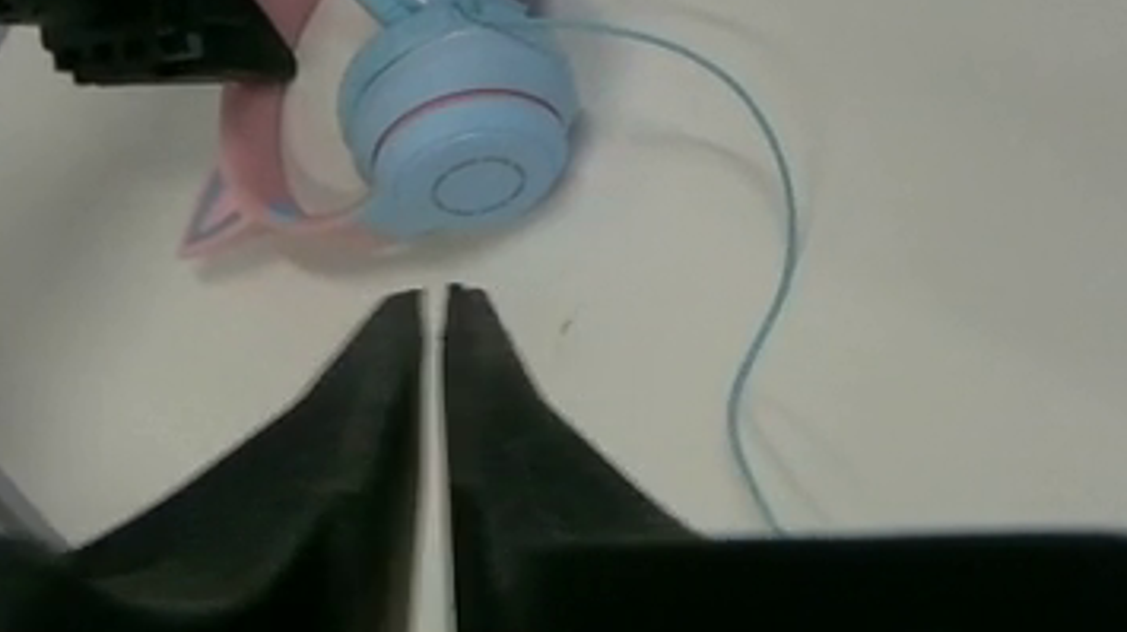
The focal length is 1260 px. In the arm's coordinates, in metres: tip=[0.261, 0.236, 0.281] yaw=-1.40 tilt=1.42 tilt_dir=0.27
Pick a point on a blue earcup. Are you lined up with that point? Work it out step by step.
Blue earcup: pixel (455, 106)
Going straight down, the gripper lands at: (983, 614)
Offset right in the image ≈ -0.127 m
Offset up in the image ≈ 0.169 m
Image right, in the arm's axes = (cos(yaw), sin(yaw)) = (cos(-1.40), sin(-1.40)) = (0.170, -0.985)
Image up, in the arm's axes = (-sin(yaw), cos(yaw)) = (0.985, 0.170)
Move = offset right · image right + offset up · image up = -0.127 · (0.170, -0.985) + 0.169 · (0.985, 0.170) = (0.145, 0.154) m
Target = tip + move = (0.261, 0.236) + (0.145, 0.154) = (0.406, 0.390) m
Length of the move = √(0.145² + 0.154²) = 0.212 m
Lined up (within 0.02 m)? 0.212 ≥ 0.02, so no
